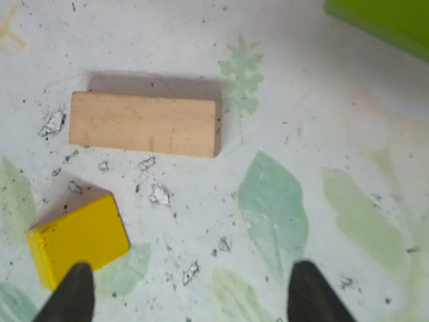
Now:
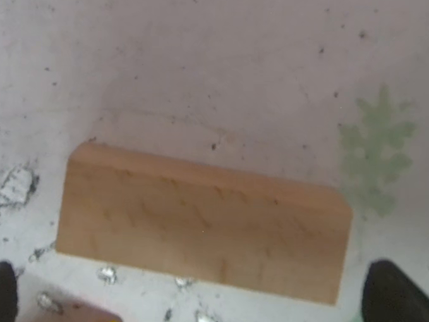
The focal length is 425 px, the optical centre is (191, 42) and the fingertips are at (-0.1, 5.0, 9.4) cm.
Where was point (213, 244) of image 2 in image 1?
[144, 128]
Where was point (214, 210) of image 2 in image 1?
[143, 109]
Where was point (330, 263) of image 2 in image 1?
[207, 132]
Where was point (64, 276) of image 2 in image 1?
[81, 170]
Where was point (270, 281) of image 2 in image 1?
[176, 147]
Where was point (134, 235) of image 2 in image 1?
[105, 128]
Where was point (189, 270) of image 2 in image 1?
[134, 146]
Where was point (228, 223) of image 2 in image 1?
[151, 115]
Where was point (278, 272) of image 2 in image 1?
[180, 141]
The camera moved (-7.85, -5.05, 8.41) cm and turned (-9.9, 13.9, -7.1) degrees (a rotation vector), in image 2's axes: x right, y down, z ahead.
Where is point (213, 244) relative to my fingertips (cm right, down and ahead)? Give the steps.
Same point in image 1: (144, 128)
Lens distortion: small
Corrected for the turn = (144, 128) rotated by (9.9, -13.9, 7.1) degrees = (30, 43)
Disparity in y = 43 - 244 = -201 px
Pixels from centre = 43 - 42 = 1 px
Depth = (focal length · move down - pixels from centre · move ahead) / disparity = (425 · (-5.05) - 1 · 8.41) / (-201) = (-2146.25 - 8.41) / (-201) = -2154.66 / (-201) = 10.7 cm
Right of the camera ≈ 0.6 cm
Down from the camera ≈ 4.7 cm
From the fingertips = (right, down, depth) - fingertips = (0.6, 4.7, 10.7) - (-0.1, 5.0, 9.4) = (0.7, -0.3, 1.3) cm
Is that point where the fingertips would close? maybe
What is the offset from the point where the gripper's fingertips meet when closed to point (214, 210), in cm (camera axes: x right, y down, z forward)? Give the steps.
Same point in image 1: (143, 109)
Lens distortion: small
Corrected for the turn = (143, 109) rotated by (9.9, -13.9, 7.1) degrees = (31, 23)
Disparity in y = 23 - 210 = -187 px
Pixels from centre = 23 - 42 = -19 px
Depth = (focal length · move down - pixels from centre · move ahead) / disparity = (425 · (-5.05) - (-19) · 8.41) / (-187) = (-2146.25 - (-159.79)) / (-187) = -1986.46 / (-187) = 10.6 cm
Right of the camera ≈ 0.6 cm
Down from the camera ≈ 3.9 cm
From the fingertips = (right, down, depth) - fingertips = (0.6, 3.9, 10.6) - (-0.1, 5.0, 9.4) = (0.7, -1.1, 1.2) cm
Is that point where the fingertips would close? no
